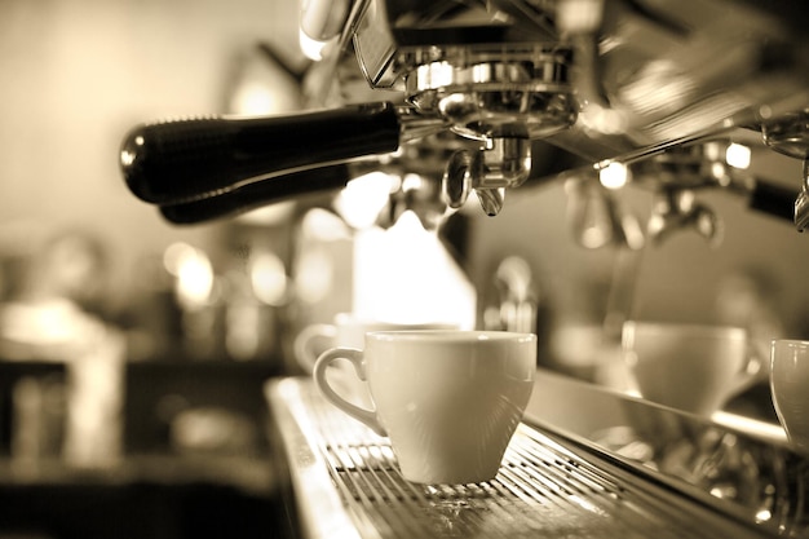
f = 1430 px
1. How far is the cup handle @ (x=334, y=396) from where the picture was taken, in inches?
25.5 inches
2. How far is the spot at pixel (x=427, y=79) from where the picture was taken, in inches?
22.1 inches
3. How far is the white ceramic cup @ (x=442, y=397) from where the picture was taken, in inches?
23.0 inches
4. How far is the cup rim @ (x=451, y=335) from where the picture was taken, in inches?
24.7 inches
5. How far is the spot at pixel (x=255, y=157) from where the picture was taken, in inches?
22.7 inches
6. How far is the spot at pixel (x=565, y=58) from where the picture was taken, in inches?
20.9 inches
